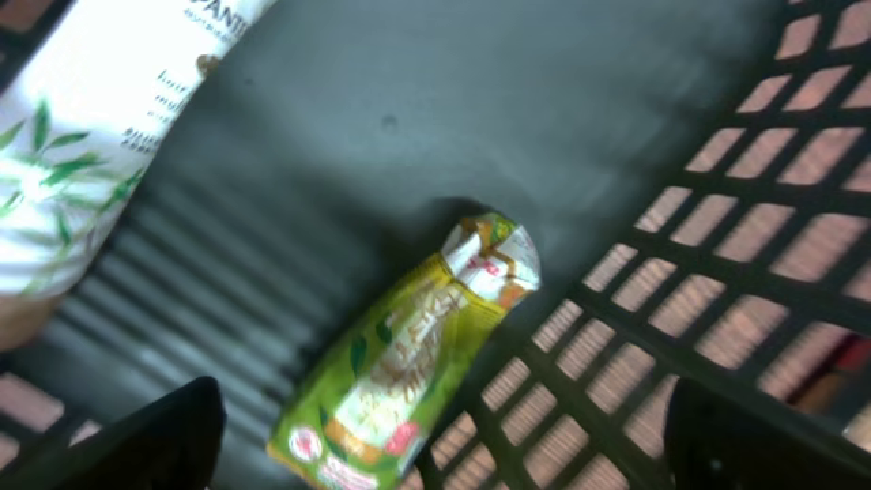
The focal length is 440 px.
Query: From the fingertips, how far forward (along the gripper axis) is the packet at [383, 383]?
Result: 6.1 centimetres.
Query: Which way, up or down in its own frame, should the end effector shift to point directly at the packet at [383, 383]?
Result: Down.
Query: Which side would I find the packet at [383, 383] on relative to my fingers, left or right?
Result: Left.
